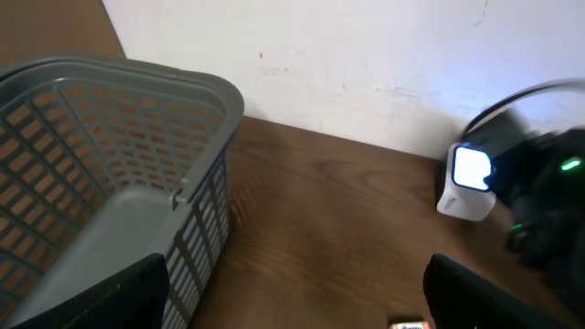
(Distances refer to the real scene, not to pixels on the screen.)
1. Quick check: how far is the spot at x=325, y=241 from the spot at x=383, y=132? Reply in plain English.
The actual distance between the spot at x=325, y=241 and the spot at x=383, y=132 is close to 282 millimeters.
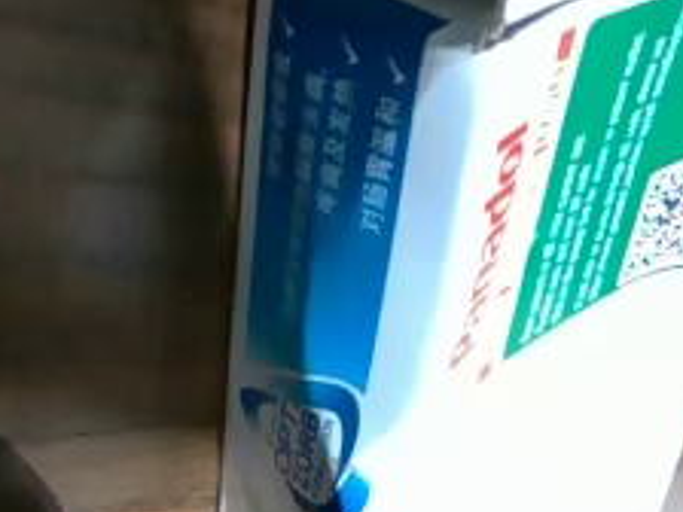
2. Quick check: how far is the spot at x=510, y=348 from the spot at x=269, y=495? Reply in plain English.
The actual distance between the spot at x=510, y=348 and the spot at x=269, y=495 is close to 28 millimeters.
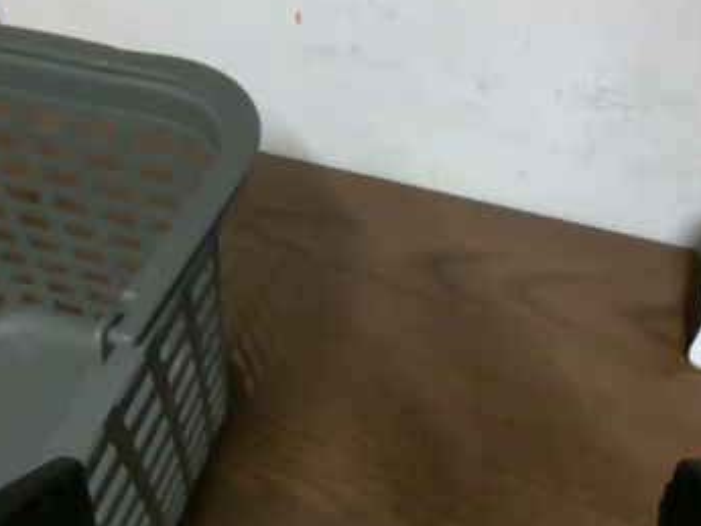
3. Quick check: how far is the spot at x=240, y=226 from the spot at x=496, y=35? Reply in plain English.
The actual distance between the spot at x=240, y=226 and the spot at x=496, y=35 is close to 298 millimeters.
